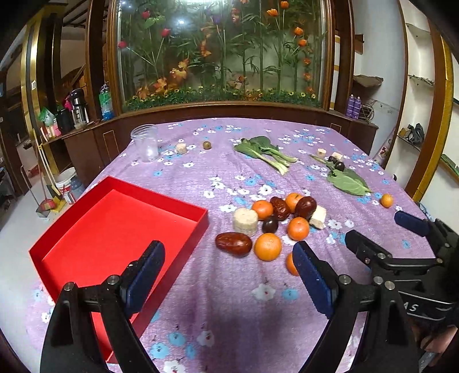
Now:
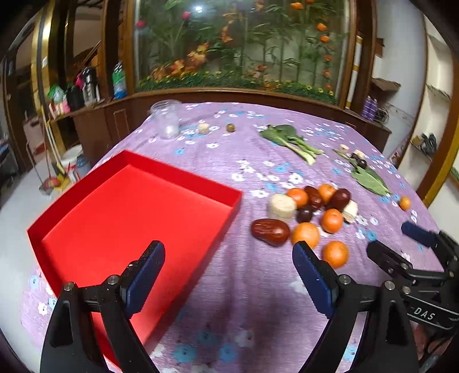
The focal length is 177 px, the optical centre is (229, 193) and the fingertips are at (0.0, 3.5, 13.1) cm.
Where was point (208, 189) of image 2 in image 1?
[178, 208]
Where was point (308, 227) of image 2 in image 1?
[269, 238]
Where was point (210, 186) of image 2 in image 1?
[180, 205]
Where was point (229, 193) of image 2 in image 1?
[196, 211]
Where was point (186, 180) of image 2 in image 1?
[160, 201]
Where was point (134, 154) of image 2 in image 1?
[117, 179]
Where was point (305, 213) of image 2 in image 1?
[269, 223]
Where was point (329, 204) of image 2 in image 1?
[296, 212]
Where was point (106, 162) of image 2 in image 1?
[94, 187]
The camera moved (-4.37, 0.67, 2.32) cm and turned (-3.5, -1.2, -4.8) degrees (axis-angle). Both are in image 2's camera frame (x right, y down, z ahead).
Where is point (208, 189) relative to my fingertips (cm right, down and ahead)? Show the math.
Same point in image 1: (178, 208)
Lens distortion: small
Without the rotation = (178, 208) rotated by (3.5, 1.2, 4.8) degrees = (181, 193)
Parallax in x = 181 - 208 = -27 px
Pixels from centre = 181 - 229 = -48 px
Depth = (focal length × move right - pixels from centre × move ahead) / parallax = (177 × (-4.37) - (-48) × 2.32) / (-27) = (-773.49 - (-111.36)) / (-27) = -662.13 / (-27) = 24.5 cm
Right of the camera = (x - centre x) × depth / focal length = (208 - 229) × 24.5 / 177 = -2.9 cm
Down from the camera = (y - centre y) × depth / focal length = (189 - 193) × 24.5 / 177 = -0.6 cm
Offset = (right, down, depth) - fingertips = (-2.9, -0.6, 24.5) - (0.0, 3.5, 13.1) = (-2.9, -4.1, 11.4) cm
Would the fingertips close on that exact spot? no
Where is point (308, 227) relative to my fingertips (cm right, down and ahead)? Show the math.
Same point in image 1: (269, 238)
Lens distortion: too large to triangulate
Estimated depth ≈ 18.7 cm
Right of the camera ≈ 9.2 cm
Down from the camera ≈ 4.0 cm
Offset = (right, down, depth) - fingertips = (9.2, 4.0, 18.7) - (0.0, 3.5, 13.1) = (9.2, 0.5, 5.6) cm
Would the fingertips close on that exact spot? no
